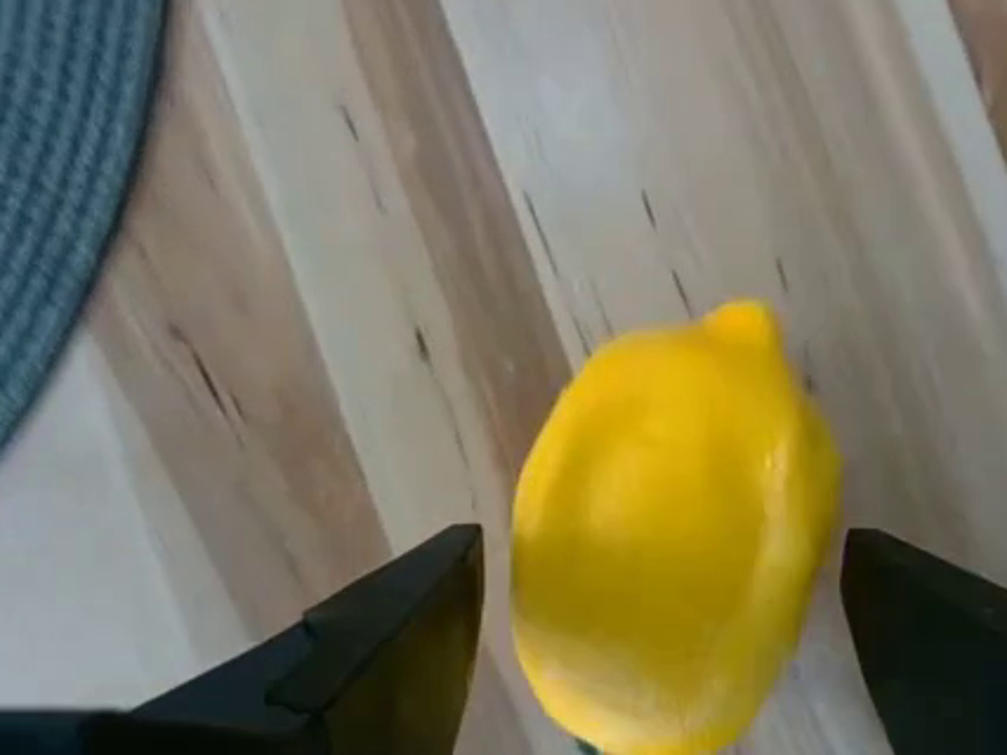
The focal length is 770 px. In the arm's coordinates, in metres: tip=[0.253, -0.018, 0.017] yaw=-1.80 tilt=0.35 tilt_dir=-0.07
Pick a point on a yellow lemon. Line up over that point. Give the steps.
Yellow lemon: pixel (673, 532)
Spot straight below the gripper: (679, 564)
Offset right in the image ≈ -0.001 m
Offset up in the image ≈ 0.006 m
Image right, in the arm's axes = (cos(yaw), sin(yaw)) = (cos(-1.80), sin(-1.80)) = (-0.227, -0.974)
Image up, in the arm's axes = (-sin(yaw), cos(yaw)) = (0.974, -0.227)
Move = offset right · image right + offset up · image up = -0.001 · (-0.227, -0.974) + 0.006 · (0.974, -0.227) = (0.006, 0.000) m
New position = tip + move = (0.253, -0.018) + (0.006, 0.000) = (0.259, -0.018) m
Distance to move = √(0.006² + 0.000²) = 0.006 m
Lined up before moving (within 0.02 m)? 0.006 < 0.02, so yes
